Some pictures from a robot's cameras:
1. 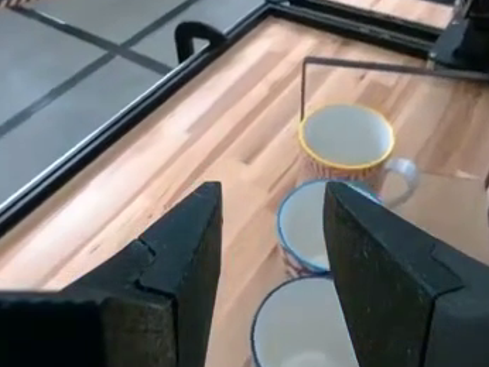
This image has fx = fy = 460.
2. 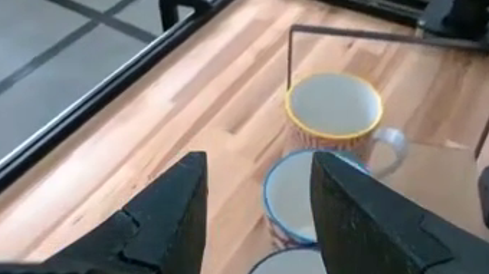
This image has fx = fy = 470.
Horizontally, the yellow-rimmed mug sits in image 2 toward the right.
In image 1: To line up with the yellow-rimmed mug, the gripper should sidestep right.
